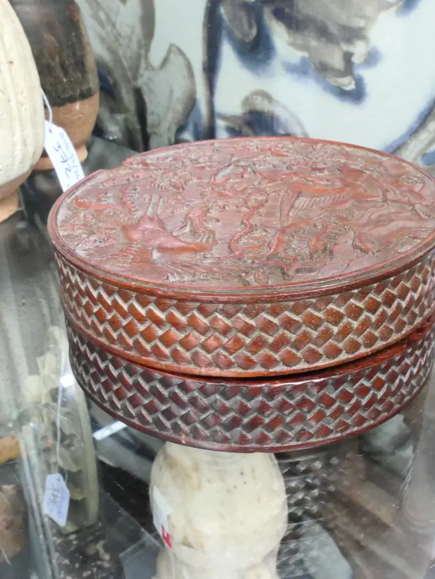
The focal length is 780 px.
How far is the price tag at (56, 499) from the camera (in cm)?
36.8
